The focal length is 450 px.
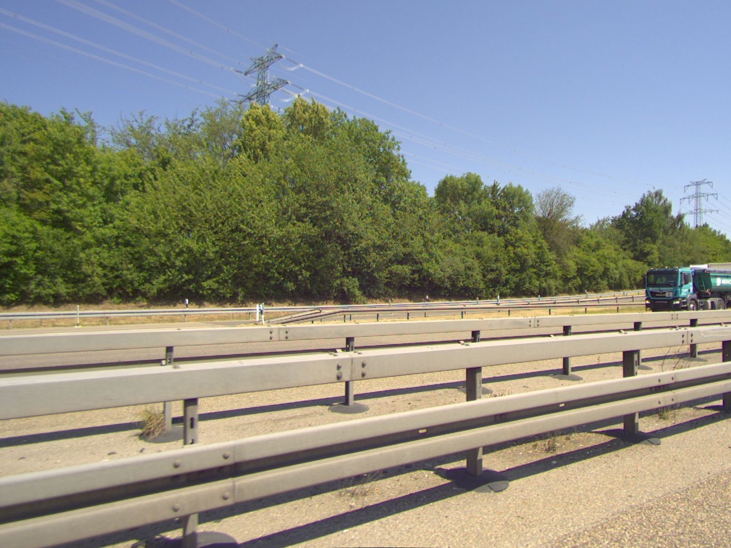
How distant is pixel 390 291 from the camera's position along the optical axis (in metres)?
42.7

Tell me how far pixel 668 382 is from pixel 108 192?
35523 mm

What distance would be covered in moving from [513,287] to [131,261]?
40.9 metres

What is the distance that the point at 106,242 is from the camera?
29547 mm

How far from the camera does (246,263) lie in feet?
112

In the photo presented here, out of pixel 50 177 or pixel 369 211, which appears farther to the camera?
pixel 369 211

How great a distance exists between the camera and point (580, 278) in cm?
6221

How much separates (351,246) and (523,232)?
2477 centimetres

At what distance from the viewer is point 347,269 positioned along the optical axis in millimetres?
40208

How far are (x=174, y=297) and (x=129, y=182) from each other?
388 inches

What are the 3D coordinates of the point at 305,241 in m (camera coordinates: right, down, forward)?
(-4.97, -2.64, 38.05)

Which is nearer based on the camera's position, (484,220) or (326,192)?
(326,192)

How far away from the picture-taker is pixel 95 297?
28949mm

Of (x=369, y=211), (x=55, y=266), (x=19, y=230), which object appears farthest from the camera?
(x=369, y=211)

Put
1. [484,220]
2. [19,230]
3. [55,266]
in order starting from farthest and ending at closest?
1. [484,220]
2. [55,266]
3. [19,230]

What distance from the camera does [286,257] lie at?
35.4m

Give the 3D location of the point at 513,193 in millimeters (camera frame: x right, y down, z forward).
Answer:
(18873, -9817, 56418)

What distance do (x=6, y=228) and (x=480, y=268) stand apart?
1568 inches

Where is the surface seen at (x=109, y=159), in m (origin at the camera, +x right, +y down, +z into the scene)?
(-17.14, -7.36, 31.13)

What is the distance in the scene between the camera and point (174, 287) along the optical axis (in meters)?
32.1

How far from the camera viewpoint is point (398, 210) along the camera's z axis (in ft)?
136

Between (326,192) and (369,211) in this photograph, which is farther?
(369,211)

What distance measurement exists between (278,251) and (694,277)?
100ft
